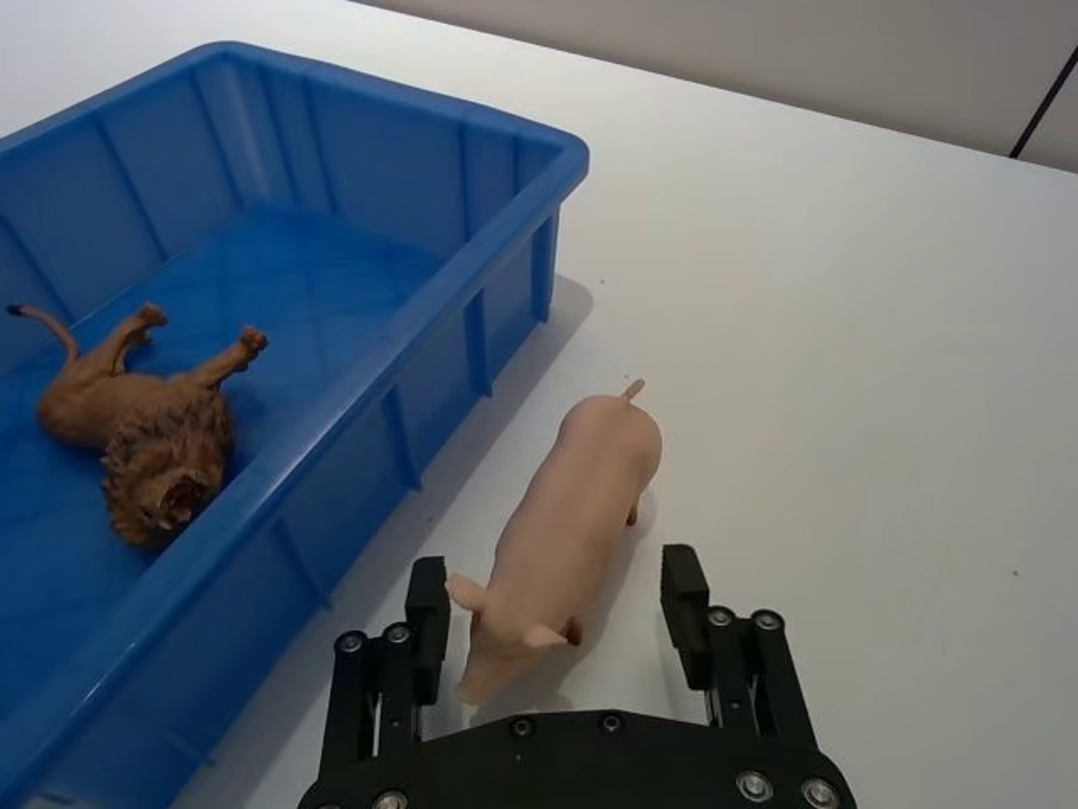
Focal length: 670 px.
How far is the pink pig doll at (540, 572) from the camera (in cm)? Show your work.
Real size ≈ 8.2 cm
Edges: (460, 684), (652, 418)
Size in the image = √((652 - 460)² + (684 - 418)²) = 328 px
Distance = focal length · real size / size in the image = 670 · 8.2 / 328 = 16.7 cm
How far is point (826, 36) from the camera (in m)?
0.379
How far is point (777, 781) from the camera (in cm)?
10.1
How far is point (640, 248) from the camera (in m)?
0.308
